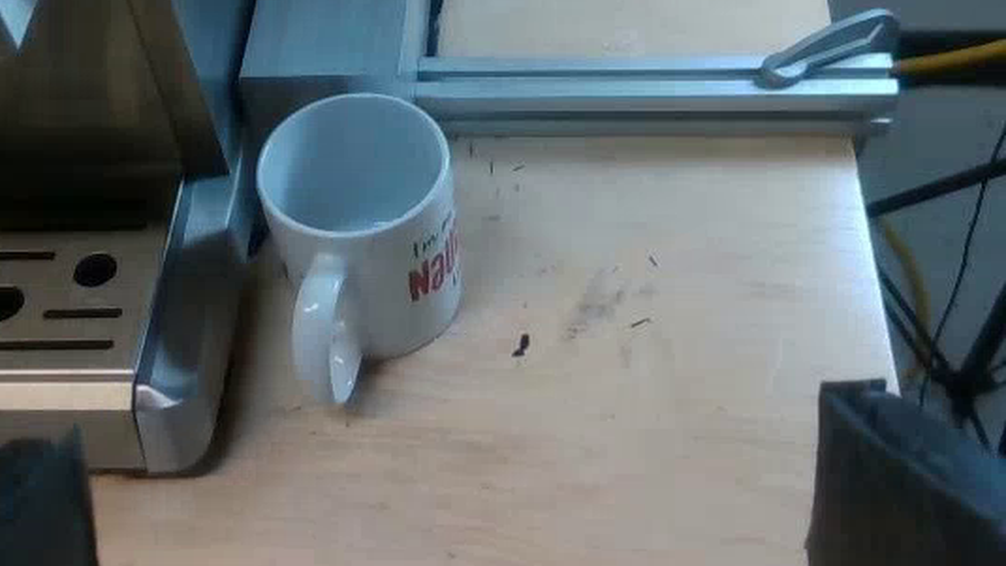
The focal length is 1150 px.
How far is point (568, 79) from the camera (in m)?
0.597
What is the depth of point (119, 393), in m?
0.467
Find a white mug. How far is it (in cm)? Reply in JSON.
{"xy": [356, 188], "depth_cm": 53.6}
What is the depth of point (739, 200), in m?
0.571
